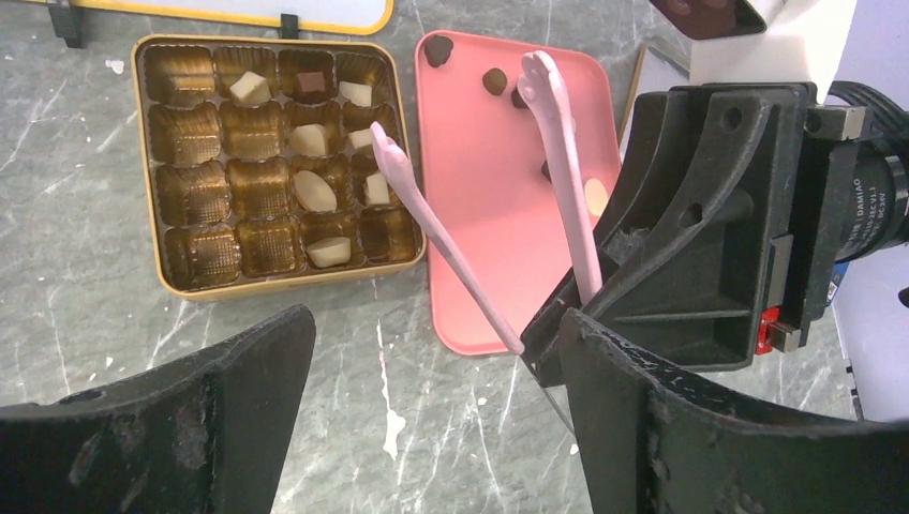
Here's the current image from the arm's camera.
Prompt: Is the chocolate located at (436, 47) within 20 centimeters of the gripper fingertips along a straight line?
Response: No.

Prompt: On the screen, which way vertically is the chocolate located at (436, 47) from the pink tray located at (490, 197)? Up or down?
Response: Up.

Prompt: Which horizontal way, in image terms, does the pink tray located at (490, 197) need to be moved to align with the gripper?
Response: Left.

